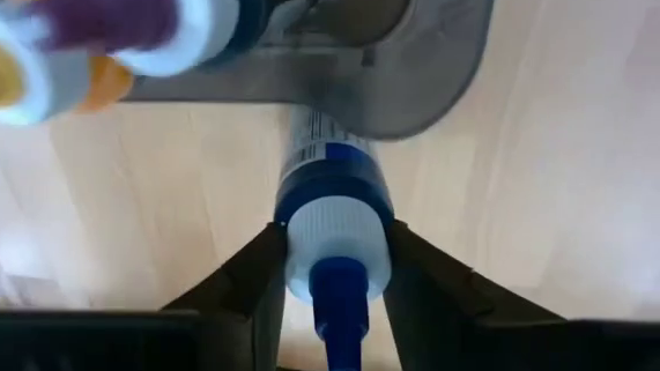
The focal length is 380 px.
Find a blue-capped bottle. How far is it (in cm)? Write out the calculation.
Pixel: (334, 207)
Opposite edges: (288, 242), (386, 246)
Span in pixels = √((386 - 288)² + (246 - 242)²) = 98 px
True span ≈ 2.3 cm
Depth = focal length · true span / span in pixels = 380 · 2.3 / 98 = 8.9 cm
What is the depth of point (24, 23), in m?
0.078
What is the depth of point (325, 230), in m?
0.088
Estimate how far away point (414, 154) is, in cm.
18.3
